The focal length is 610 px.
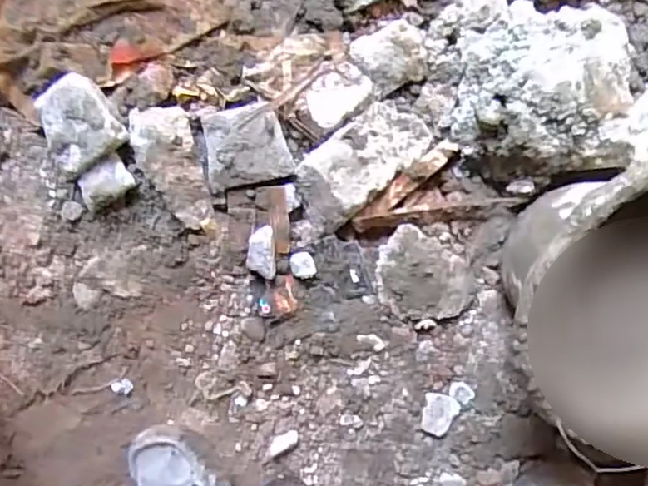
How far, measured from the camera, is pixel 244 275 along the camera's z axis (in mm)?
621

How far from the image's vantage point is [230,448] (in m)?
0.651

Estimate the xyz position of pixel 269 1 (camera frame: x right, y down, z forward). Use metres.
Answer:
(-0.054, -0.238, 0.598)

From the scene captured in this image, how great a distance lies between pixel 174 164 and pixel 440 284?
29.1 cm

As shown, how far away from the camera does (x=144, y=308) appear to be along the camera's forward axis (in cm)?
60.9

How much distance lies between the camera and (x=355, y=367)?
652 mm

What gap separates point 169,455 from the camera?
615 millimetres

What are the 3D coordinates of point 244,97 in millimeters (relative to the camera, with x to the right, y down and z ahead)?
(-79, -143, 598)

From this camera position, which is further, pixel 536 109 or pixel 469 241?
pixel 469 241

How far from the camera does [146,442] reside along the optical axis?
599mm

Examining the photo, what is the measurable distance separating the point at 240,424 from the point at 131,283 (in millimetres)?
193

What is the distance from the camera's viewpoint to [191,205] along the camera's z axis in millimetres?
584

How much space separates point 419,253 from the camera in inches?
24.18

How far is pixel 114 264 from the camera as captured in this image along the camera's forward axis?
58.8 centimetres

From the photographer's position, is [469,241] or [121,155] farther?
[469,241]

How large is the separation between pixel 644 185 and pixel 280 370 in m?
0.384

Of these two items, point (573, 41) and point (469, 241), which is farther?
point (469, 241)

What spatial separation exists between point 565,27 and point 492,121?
0.358 ft

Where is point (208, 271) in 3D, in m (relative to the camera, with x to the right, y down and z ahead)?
(-0.117, 0.029, 0.613)

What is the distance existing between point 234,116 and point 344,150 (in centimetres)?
11.0

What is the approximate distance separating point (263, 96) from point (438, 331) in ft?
1.004
